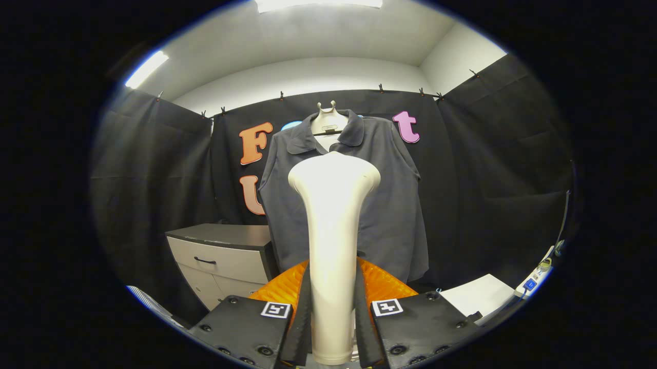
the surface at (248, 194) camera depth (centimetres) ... 113.5
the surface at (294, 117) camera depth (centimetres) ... 111.9
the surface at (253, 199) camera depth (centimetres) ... 113.1
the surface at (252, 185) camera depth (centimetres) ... 112.6
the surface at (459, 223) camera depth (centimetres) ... 92.2
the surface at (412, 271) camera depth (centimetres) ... 44.1
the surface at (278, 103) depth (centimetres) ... 113.2
